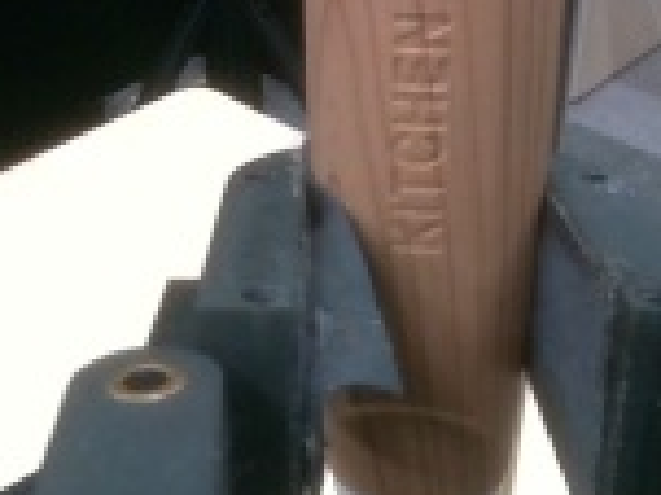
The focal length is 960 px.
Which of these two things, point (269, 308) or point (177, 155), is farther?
point (177, 155)

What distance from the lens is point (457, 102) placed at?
0.264ft

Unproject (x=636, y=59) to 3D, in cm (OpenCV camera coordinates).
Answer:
(79.1, -48.8, 242.7)

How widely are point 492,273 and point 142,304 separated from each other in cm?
47.5

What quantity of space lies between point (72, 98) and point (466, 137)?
130.1 centimetres

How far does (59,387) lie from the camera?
0.500 meters

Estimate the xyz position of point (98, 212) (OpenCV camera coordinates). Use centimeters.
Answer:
(-15.1, -2.4, 62.0)

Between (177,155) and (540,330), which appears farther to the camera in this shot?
(177,155)

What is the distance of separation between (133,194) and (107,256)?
0.063m

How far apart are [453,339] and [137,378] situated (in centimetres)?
3.3

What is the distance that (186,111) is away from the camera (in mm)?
715

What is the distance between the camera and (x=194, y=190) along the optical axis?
25.10 inches

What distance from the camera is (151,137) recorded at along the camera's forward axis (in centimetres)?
68.7

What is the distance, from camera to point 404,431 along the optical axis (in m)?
0.092

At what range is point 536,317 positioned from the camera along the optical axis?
0.093 m

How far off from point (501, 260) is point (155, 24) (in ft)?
4.506

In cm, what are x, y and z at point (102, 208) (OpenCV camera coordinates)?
(-14.9, -2.7, 62.2)

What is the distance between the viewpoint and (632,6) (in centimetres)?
225.6

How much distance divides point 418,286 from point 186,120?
2.088 feet

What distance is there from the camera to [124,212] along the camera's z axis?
24.36 inches
